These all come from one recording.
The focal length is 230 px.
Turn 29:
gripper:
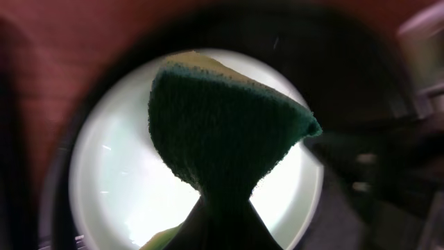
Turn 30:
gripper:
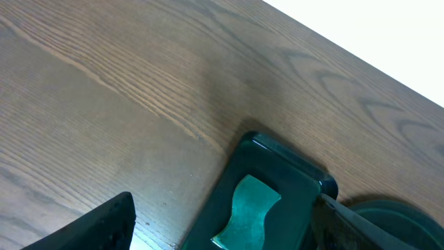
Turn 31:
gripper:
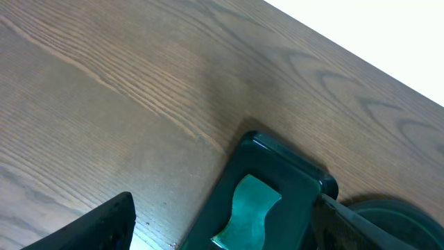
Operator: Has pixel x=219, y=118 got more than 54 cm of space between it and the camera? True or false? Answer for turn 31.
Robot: false
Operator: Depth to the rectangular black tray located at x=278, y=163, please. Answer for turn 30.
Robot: Close to 40.3 cm.
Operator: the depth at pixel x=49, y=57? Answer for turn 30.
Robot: Pixel x=49, y=57 sits about 39.5 cm away.
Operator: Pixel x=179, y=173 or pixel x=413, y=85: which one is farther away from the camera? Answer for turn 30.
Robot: Pixel x=413, y=85 is more distant.
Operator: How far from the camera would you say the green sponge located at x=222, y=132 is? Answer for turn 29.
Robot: Around 7.2 cm.
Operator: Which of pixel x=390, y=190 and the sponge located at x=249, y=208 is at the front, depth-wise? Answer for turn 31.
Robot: the sponge located at x=249, y=208
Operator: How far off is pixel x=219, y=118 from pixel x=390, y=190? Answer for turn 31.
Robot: I'd say 36.1 cm.
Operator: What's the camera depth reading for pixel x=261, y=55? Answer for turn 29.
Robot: Looks like 19.0 cm.
